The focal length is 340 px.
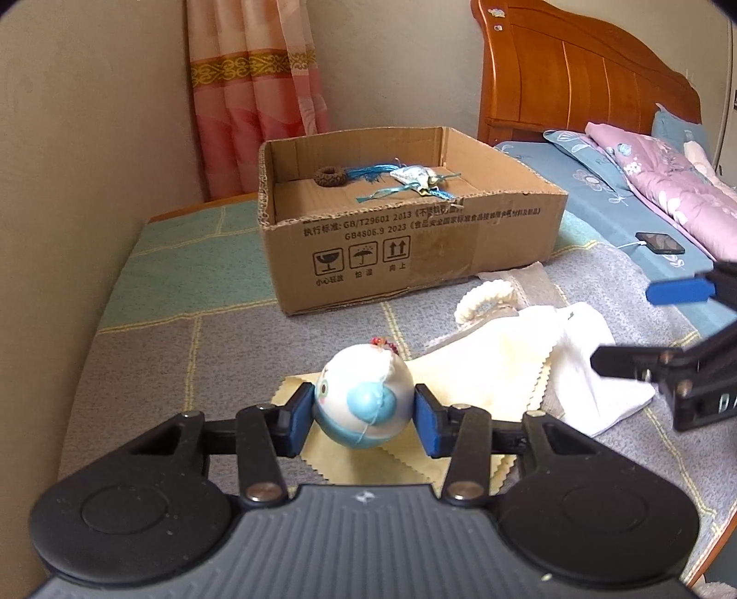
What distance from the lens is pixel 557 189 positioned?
25.6cm

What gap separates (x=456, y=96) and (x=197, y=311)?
1248 millimetres

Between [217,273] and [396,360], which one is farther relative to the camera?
[217,273]

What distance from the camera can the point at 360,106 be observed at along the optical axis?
1049mm

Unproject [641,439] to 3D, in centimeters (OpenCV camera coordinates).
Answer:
(18.2, 8.5, 15.8)

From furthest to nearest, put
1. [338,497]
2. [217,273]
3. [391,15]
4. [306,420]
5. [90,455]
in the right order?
[391,15]
[217,273]
[90,455]
[306,420]
[338,497]

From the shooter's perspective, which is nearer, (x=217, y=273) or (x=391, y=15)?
(x=217, y=273)

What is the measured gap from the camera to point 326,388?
130 millimetres

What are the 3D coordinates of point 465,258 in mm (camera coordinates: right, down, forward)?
(78, -40, 259)

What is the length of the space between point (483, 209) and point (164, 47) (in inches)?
25.23

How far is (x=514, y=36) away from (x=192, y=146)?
3.615ft

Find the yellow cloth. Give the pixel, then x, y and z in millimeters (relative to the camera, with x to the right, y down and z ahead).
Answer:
(460,373), at (53, 35, 183)

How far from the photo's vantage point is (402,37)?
0.91 metres

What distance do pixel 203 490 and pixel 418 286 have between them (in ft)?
0.74

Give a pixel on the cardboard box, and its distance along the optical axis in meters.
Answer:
(414, 249), 0.239 meters

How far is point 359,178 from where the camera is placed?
41.3 centimetres

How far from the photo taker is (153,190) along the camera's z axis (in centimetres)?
43.1

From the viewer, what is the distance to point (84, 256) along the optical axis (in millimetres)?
246

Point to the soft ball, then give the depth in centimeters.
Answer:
(363, 401), 12.0 centimeters

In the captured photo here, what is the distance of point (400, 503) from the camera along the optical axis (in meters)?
0.06

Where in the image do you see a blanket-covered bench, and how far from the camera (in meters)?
(152,349), 0.227 meters
